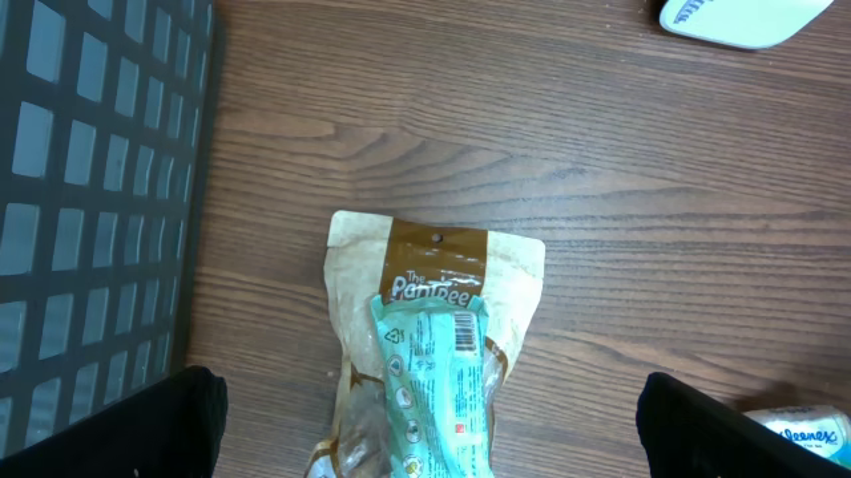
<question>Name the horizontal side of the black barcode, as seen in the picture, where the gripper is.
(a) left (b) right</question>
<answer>(a)</answer>
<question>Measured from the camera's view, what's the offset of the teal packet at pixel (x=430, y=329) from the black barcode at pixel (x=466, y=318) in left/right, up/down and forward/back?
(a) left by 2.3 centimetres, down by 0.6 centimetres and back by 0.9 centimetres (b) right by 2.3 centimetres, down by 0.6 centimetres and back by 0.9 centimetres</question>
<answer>(a)</answer>
